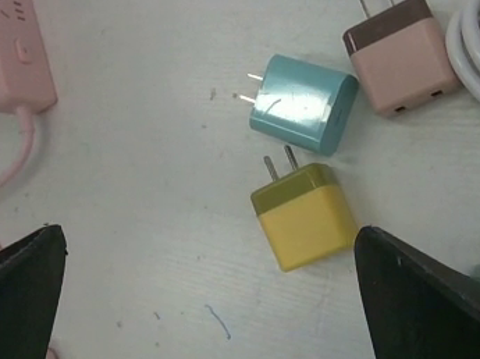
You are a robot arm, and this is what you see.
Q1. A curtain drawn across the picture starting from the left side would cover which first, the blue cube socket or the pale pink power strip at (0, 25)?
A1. The pale pink power strip

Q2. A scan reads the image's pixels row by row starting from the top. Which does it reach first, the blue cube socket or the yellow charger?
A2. The blue cube socket

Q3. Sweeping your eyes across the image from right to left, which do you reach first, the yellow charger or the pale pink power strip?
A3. The yellow charger

